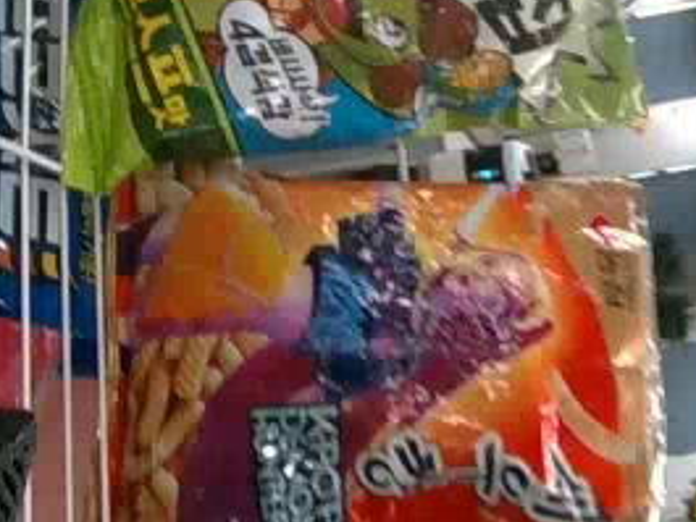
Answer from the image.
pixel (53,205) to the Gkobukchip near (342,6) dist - 14.2 cm.
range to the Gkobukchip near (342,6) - 40.4 cm.
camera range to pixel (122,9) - 39.6 cm.
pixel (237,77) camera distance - 38.5 cm.
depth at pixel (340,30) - 40.3 cm.
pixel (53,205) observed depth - 43.0 cm.
